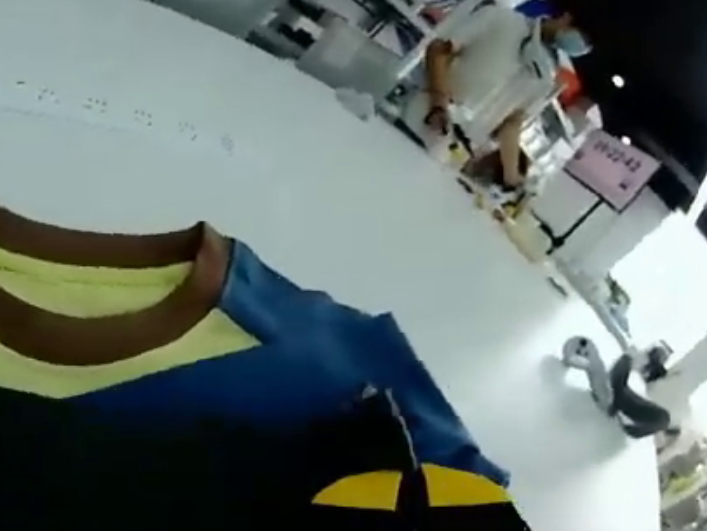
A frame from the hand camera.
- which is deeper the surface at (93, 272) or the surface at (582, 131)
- The surface at (582, 131)
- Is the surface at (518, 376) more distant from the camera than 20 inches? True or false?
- False
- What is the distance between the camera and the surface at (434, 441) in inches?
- 6.4 inches
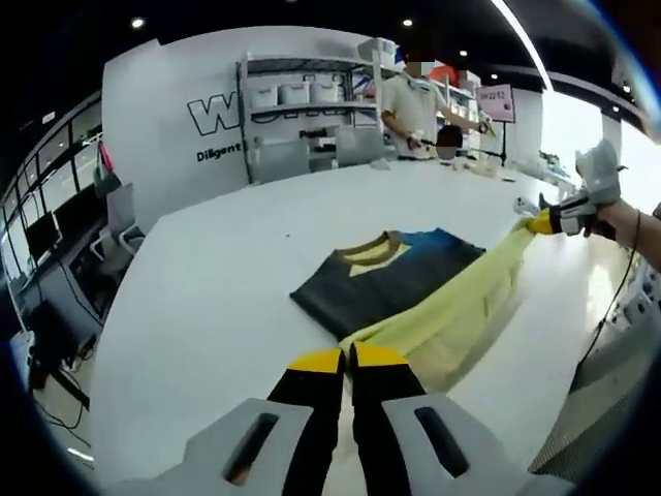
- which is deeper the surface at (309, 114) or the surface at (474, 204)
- The surface at (309, 114)
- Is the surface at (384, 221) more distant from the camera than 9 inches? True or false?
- True
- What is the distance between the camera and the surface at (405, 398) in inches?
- 2.3 inches
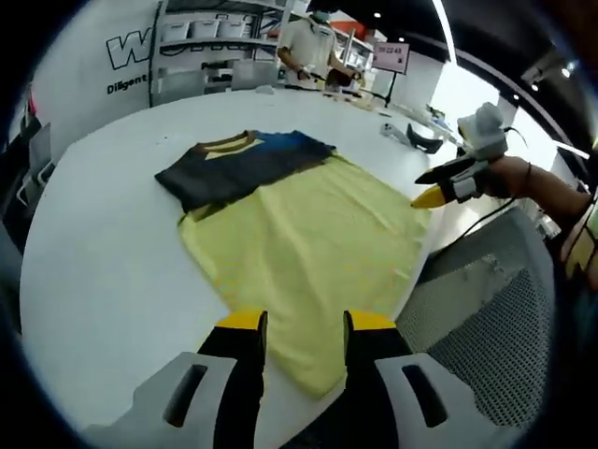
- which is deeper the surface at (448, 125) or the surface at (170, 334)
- The surface at (448, 125)
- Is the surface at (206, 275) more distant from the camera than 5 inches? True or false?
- True
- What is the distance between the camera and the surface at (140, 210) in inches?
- 8.5 inches
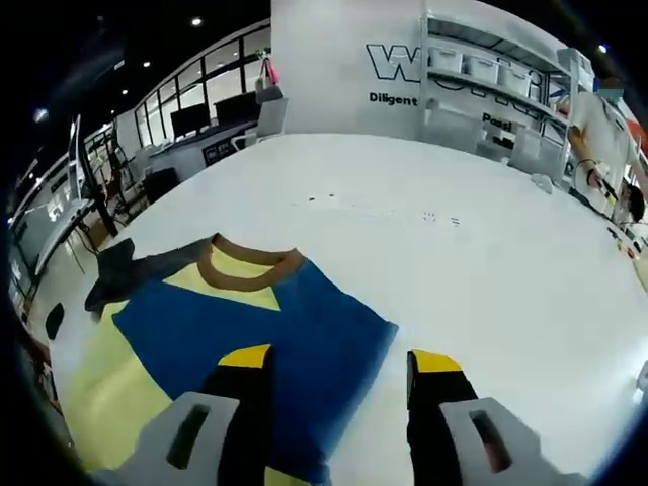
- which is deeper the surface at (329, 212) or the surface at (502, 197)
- The surface at (502, 197)
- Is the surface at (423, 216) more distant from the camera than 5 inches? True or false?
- True
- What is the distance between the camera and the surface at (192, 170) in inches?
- 65.9 inches
